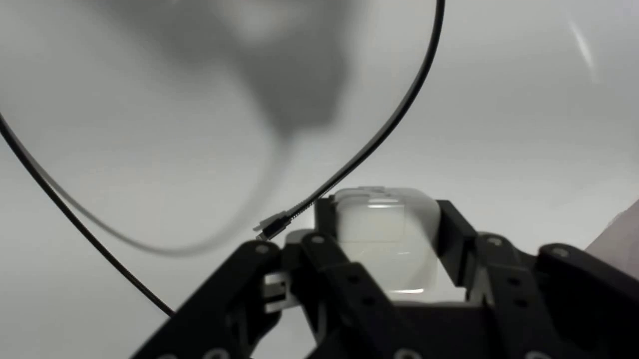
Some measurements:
Is the distance from the camera to the point at column 458, row 308 smaller than the distance from the camera to the point at column 189, row 71? Reply YES or NO. YES
Camera-to-point at column 185, row 145 range, in cm? 22.8 centimeters
What distance is the point at column 131, row 188 from the camera at, in cm? 23.2 centimeters
